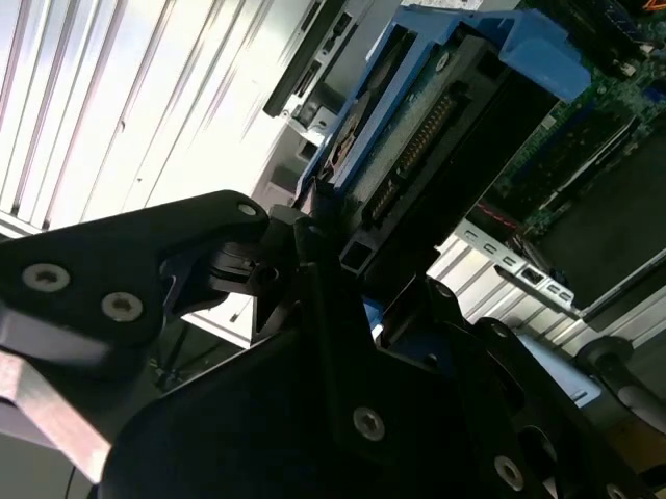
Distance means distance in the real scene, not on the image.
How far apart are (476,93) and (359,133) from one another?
6.8 centimetres

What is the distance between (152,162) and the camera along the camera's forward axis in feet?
1.619

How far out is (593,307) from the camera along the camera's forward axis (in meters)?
0.374

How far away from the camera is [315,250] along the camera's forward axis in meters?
0.107

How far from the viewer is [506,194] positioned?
1.542 feet

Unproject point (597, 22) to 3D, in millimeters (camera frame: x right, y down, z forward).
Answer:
(248, -210, 379)

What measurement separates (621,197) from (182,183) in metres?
0.492

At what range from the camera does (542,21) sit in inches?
3.75

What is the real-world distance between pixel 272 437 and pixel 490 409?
4.4cm

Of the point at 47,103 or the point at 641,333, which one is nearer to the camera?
the point at 47,103

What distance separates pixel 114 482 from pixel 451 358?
67 millimetres

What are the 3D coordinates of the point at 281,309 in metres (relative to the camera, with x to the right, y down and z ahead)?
(-0.012, 0.015, 0.100)

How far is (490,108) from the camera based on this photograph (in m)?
0.103

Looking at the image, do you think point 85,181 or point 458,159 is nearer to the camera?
point 458,159

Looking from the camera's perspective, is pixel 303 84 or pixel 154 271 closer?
pixel 154 271

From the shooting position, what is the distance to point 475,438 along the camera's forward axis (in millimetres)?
71

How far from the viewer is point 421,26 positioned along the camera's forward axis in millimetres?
141

